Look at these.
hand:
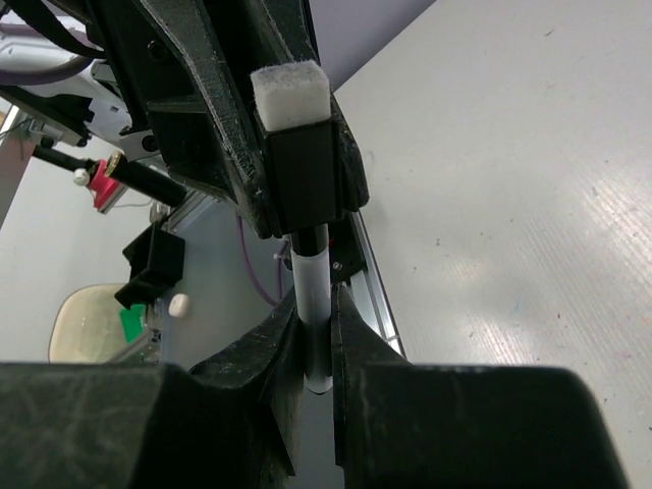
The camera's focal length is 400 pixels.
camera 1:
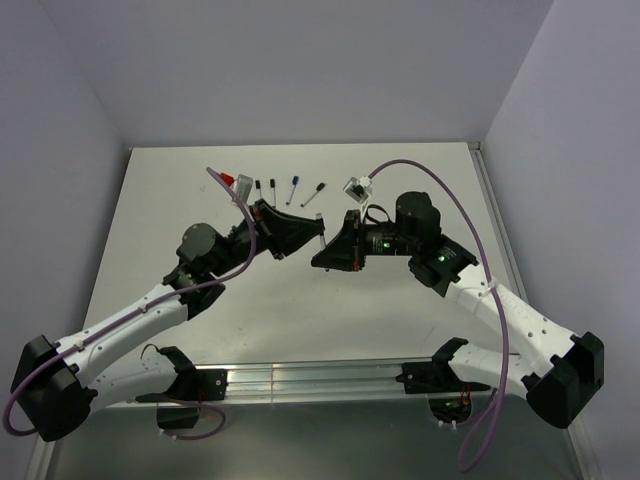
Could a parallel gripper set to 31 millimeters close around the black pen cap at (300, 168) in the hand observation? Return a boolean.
True
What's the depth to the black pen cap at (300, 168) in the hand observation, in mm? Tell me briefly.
Maybe 74 millimeters.
